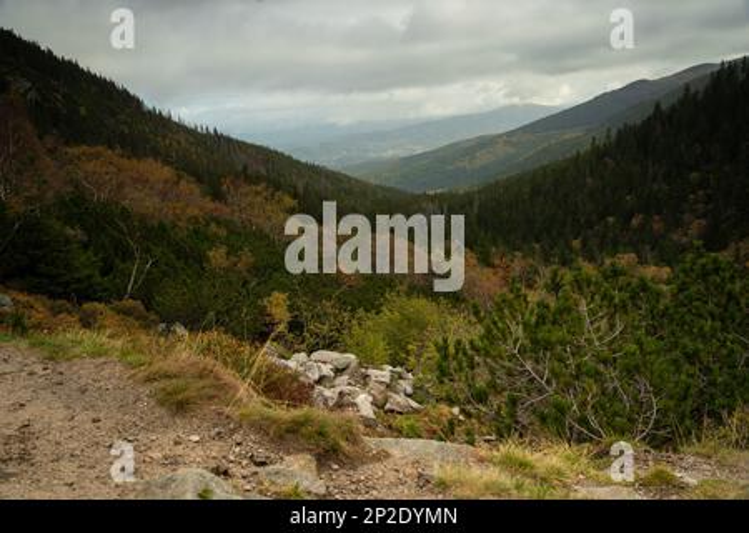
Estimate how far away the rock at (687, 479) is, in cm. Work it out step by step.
Edges: (675, 472), (696, 485)
Physical size ~ 21.4 cm
Apparent size = sqrt((696 - 675)**2 + (485 - 472)**2) = 25 px
Focal length ~ 600 px
Depth = focal length * physical size / apparent size = 600 * 21.4 / 25 = 513.6 cm
